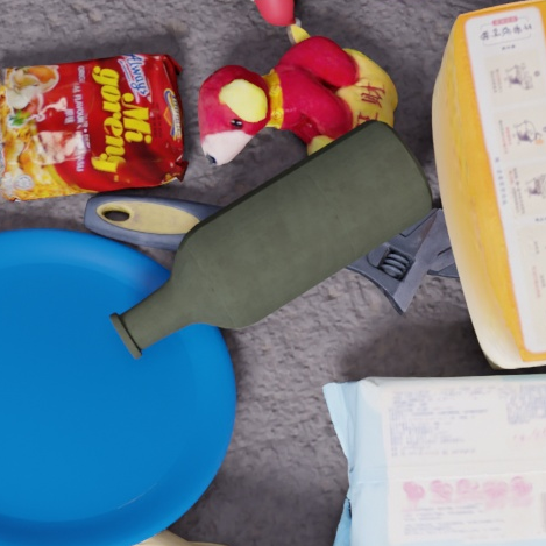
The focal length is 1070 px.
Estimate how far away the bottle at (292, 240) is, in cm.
65.8
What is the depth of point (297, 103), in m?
0.681
